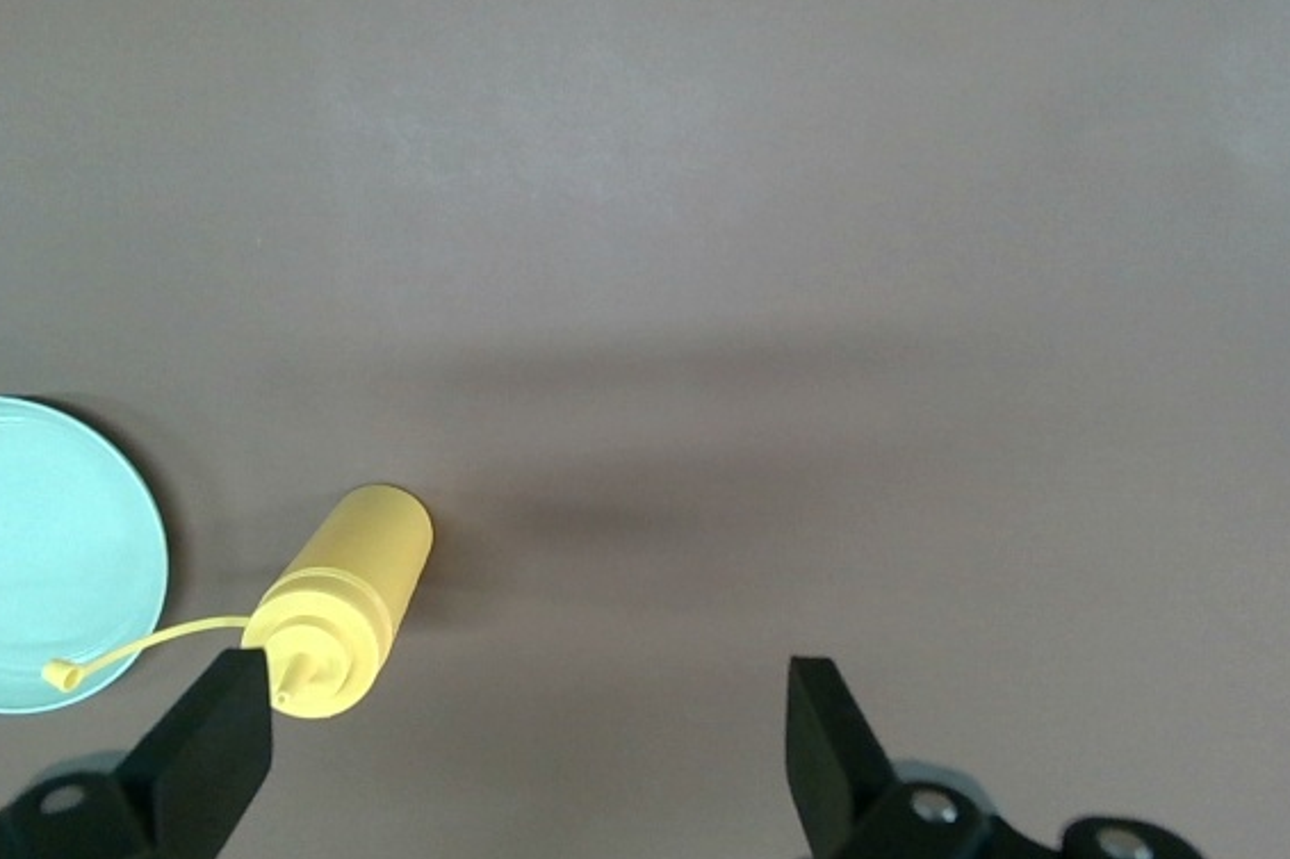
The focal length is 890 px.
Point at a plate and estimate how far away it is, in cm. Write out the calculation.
Position in the image: (10, 529)
Opposite edges: (14, 399), (14, 712)
Size in the image = 712 - 399 = 313 px
Actual size ≈ 19.7 cm
Distance = focal length × actual size / size in the image = 890 × 19.7 / 313 = 56.0 cm
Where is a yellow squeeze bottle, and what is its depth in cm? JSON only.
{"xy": [324, 623], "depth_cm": 39.0}
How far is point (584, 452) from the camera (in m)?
0.543
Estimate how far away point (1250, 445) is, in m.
0.548
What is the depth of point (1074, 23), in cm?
51.0
